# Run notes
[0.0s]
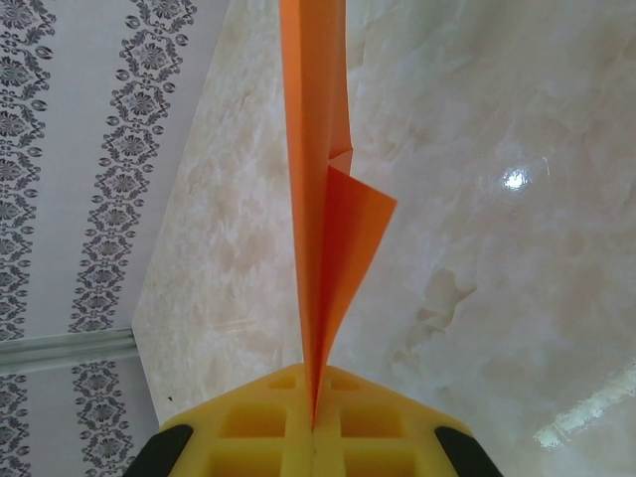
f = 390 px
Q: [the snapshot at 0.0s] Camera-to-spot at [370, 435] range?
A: about 7.4 cm
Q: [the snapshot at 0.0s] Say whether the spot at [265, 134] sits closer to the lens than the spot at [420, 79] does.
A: nope
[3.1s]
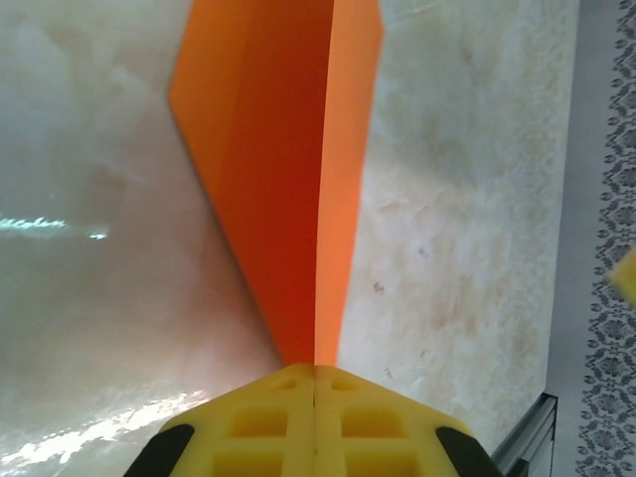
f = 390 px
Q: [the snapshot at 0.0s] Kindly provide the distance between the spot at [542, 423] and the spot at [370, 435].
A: about 17.0 cm
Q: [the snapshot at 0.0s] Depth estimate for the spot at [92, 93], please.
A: about 45.7 cm
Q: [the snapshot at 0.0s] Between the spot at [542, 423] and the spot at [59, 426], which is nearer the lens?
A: the spot at [542, 423]
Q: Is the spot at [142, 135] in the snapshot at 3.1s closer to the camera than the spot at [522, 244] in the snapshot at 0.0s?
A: yep
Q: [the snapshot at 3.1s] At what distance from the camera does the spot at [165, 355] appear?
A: about 12.5 cm
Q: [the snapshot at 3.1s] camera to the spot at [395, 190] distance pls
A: about 22.2 cm
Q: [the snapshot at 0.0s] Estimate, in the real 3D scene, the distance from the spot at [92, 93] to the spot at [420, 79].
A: about 39.3 cm
